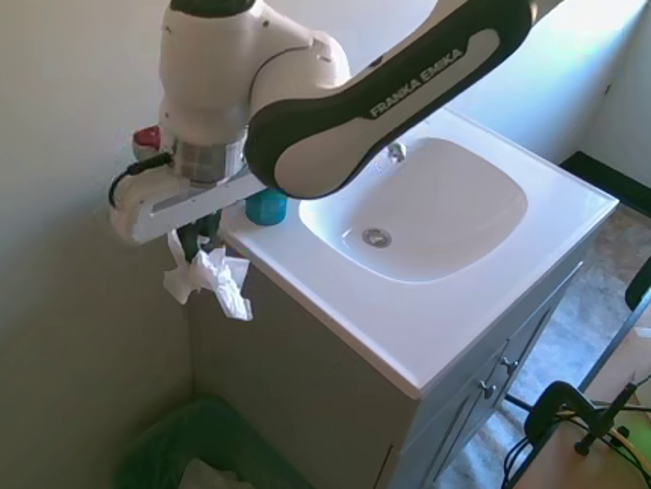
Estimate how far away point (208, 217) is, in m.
0.687
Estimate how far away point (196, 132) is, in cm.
55.4
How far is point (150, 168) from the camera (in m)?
0.578
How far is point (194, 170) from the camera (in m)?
0.585
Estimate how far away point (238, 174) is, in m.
0.663
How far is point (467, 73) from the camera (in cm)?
45.8
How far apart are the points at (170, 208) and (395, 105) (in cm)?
27.6
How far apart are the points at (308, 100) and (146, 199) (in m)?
0.208
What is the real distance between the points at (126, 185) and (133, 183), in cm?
0.8
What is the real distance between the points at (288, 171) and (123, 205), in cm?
20.1
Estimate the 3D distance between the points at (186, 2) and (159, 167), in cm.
16.4
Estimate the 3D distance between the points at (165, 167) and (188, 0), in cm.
16.8
